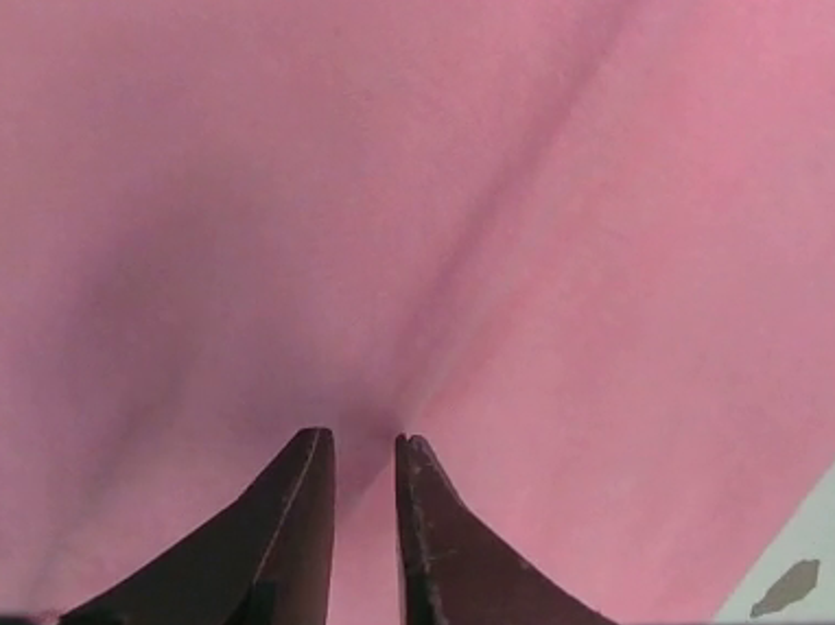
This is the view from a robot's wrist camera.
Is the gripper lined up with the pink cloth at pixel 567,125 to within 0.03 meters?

no

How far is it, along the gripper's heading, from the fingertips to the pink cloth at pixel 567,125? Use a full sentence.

Only counting the approach direction, the pink cloth at pixel 567,125 is forward of the fingertip plane by 0.039 meters.

